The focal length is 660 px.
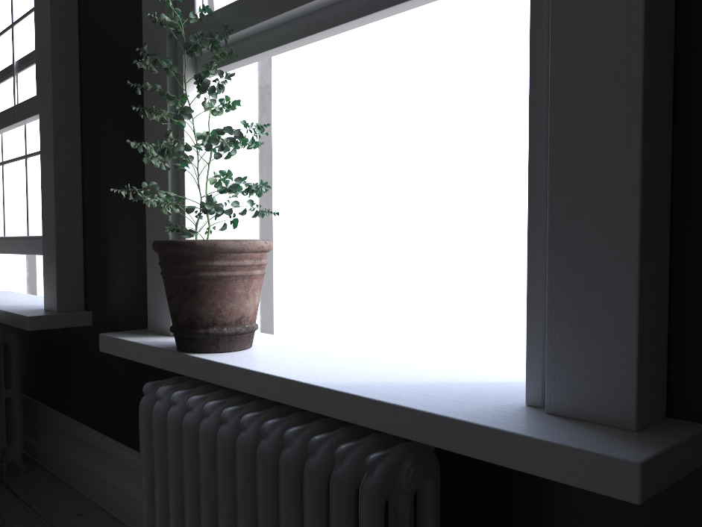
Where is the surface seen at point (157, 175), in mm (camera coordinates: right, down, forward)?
(-702, -318, 2402)

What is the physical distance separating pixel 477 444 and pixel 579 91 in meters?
0.68

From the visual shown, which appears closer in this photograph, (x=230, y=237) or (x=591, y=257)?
(x=591, y=257)

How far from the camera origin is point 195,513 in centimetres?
182

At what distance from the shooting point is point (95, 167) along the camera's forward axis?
313 centimetres

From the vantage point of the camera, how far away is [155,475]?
1947 millimetres

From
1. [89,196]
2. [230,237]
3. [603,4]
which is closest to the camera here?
[603,4]

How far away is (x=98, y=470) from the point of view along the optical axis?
3.15 metres

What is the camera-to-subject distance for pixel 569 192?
4.09 ft

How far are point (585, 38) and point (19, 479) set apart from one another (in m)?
3.49

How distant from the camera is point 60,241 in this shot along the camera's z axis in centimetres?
318

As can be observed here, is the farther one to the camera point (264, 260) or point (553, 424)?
point (264, 260)

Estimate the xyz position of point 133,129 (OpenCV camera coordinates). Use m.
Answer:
(-0.93, -0.57, 2.84)

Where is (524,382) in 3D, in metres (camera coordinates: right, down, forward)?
(0.41, 0.28, 1.58)

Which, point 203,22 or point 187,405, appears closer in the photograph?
point 187,405

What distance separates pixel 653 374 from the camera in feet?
3.97

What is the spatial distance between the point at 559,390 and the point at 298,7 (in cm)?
125

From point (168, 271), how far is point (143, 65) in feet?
2.17

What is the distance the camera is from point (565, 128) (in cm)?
125

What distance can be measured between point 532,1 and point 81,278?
2623 millimetres

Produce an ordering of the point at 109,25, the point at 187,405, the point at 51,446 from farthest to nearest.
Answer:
the point at 51,446 > the point at 109,25 > the point at 187,405

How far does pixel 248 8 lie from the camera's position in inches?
79.7

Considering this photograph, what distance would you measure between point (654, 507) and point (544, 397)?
29cm
